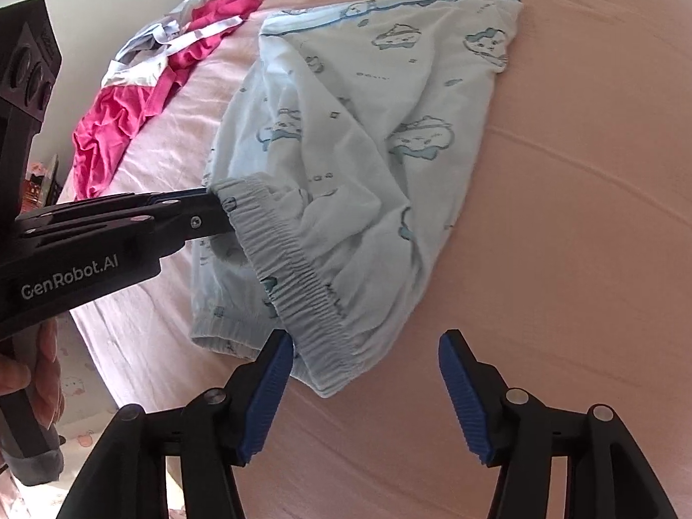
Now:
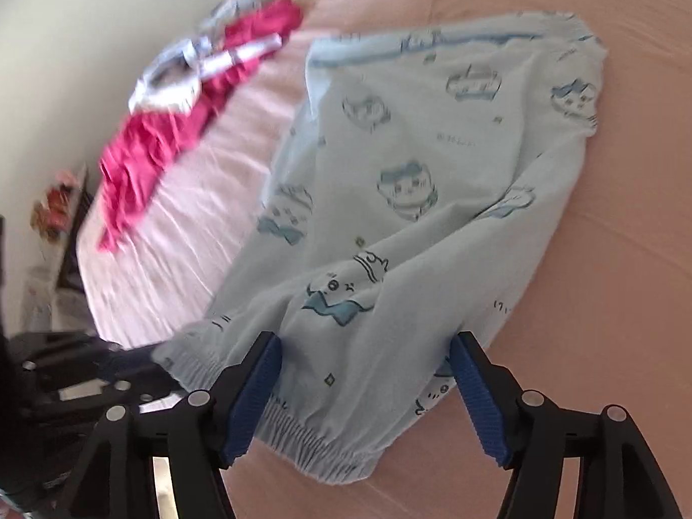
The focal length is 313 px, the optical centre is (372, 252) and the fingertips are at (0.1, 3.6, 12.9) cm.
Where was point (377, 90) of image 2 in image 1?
[316, 50]
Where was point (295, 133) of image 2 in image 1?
[244, 91]
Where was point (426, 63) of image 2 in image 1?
[360, 25]
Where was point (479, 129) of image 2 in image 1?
[395, 68]
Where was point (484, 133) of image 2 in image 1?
[399, 71]
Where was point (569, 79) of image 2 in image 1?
[482, 27]
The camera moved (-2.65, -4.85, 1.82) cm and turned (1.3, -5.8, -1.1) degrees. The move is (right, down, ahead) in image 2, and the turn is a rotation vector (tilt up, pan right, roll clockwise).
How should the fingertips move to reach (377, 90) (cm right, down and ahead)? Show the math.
In image 1: (316, 50)
Lens distortion: too large to triangulate
Estimated depth ≈ 21.3 cm
Right of the camera ≈ 0.4 cm
Down from the camera ≈ -12.2 cm
Offset = (right, down, depth) - fingertips = (0.4, -12.2, 21.3) - (0.1, 3.6, 12.9) = (0.3, -15.8, 8.4) cm
Between the fingers? no
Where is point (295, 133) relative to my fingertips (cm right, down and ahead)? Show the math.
In image 1: (244, 91)
Lens distortion: too large to triangulate
Estimated depth ≈ 23.7 cm
Right of the camera ≈ -6.3 cm
Down from the camera ≈ -9.7 cm
Offset = (right, down, depth) - fingertips = (-6.3, -9.7, 23.7) - (0.1, 3.6, 12.9) = (-6.4, -13.3, 10.8) cm
Between the fingers? no
